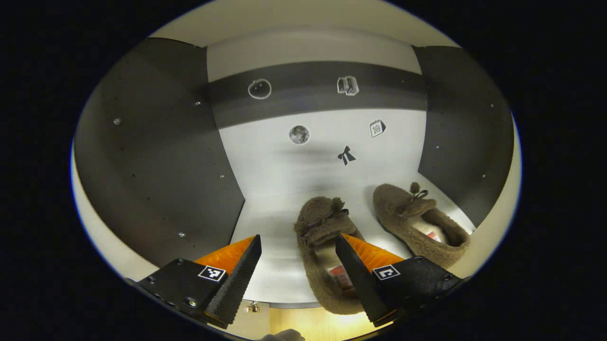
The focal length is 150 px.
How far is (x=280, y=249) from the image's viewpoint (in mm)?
219

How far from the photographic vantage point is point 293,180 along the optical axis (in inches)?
13.06

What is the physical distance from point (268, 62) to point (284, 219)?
33.9cm

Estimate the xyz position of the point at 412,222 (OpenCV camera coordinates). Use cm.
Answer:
(15.0, 7.8, 15.7)

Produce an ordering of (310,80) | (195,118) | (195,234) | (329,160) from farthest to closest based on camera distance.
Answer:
(329,160) > (310,80) > (195,118) > (195,234)

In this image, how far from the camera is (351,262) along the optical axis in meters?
0.094

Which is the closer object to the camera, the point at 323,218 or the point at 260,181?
the point at 323,218

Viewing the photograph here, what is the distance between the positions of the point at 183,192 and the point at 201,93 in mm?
191

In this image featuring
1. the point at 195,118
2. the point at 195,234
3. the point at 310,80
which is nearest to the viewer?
the point at 195,234

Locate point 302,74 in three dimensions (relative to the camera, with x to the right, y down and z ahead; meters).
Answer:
(0.000, -0.196, 0.214)

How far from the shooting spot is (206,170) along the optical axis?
0.210m

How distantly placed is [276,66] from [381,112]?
0.747 feet

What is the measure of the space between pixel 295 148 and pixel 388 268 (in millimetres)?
267

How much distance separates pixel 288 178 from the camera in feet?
1.075

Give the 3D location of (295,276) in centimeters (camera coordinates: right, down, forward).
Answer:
(-1.0, 16.8, 16.9)

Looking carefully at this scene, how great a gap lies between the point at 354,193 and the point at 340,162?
8.8 centimetres

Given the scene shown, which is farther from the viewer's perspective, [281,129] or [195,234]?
[281,129]

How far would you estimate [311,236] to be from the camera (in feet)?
0.542

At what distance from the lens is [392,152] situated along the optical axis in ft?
1.027

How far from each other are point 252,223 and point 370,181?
294mm

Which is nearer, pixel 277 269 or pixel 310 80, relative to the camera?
pixel 277 269

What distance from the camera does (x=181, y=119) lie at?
14.4 cm

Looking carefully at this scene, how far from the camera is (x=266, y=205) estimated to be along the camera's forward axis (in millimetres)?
327
